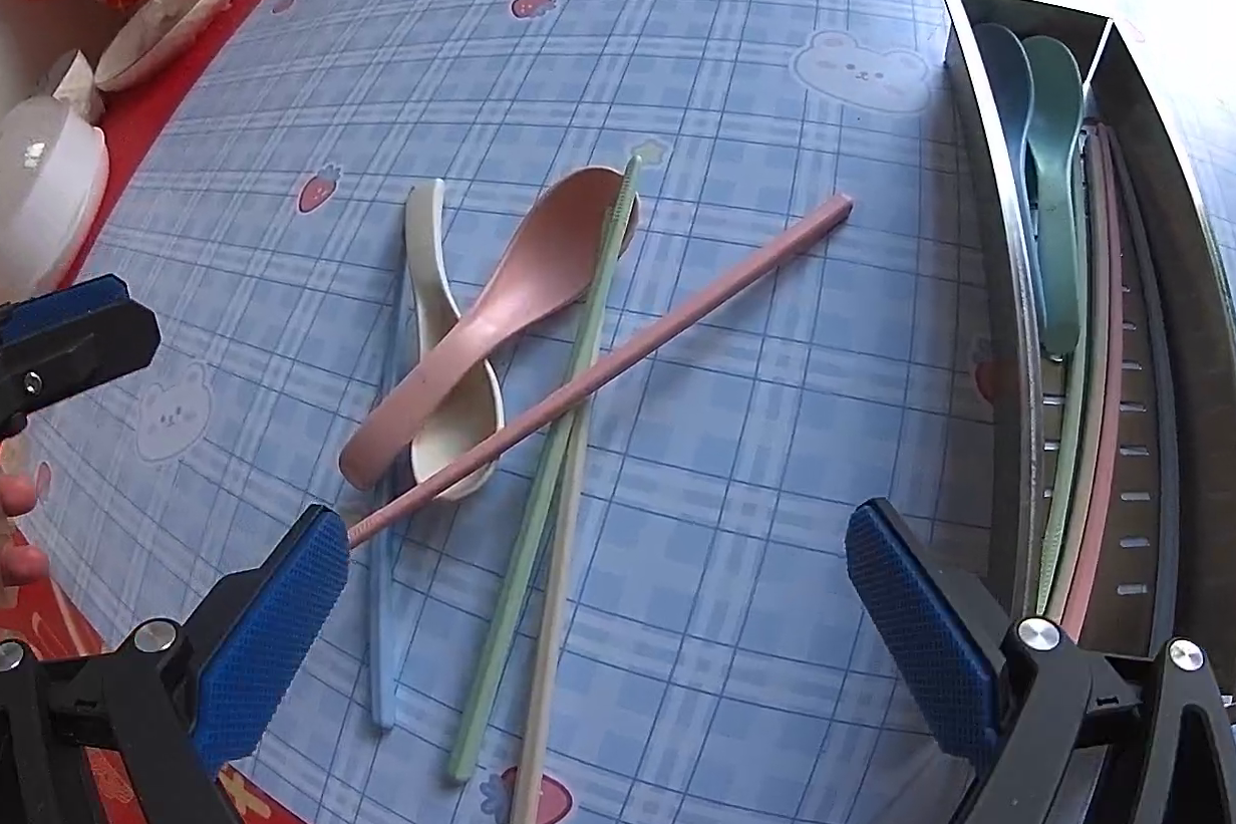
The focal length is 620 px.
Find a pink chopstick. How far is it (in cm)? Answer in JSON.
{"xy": [828, 212], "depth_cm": 20.9}
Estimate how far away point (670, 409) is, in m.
0.202
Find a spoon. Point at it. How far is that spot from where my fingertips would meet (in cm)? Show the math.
Where the fingertips would meet: at (598, 499), depth ≈ 12.9 cm
Spoon: at (549, 262), depth ≈ 22.1 cm
Ahead = object depth − fingertip depth = 22.1 − 12.9 = 9.2 cm
Right of the fingertips ≈ -1.7 cm
Down from the fingertips ≈ -6.0 cm
Total distance = √(ahead² + right² + down²) = √(9.2² + (-1.7)² + (-6.0)²) = 11.1 cm
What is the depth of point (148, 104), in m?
0.434
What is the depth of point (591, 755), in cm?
15.8
